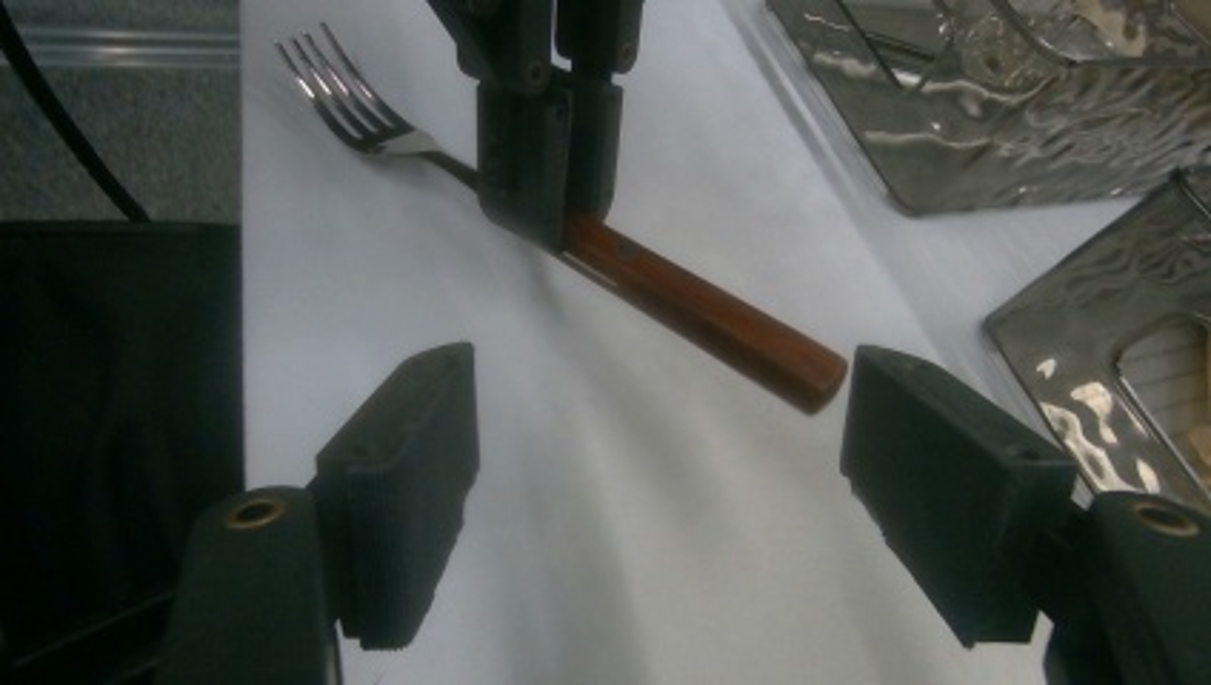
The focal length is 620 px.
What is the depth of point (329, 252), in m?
0.182
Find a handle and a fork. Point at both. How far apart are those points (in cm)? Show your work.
Handle: at (749, 341), depth: about 14.4 cm
Fork: at (367, 124), depth: about 21.1 cm
Gap across the image: about 13.6 cm
Depth gap = 21.1 - 14.4 = 6.7 cm
Total distance = sqrt(gap across the image^2 + depth gap^2) = sqrt(13.6^2 + 6.7^2) = 15.2 cm
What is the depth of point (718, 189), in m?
0.237
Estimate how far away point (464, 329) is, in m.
0.180
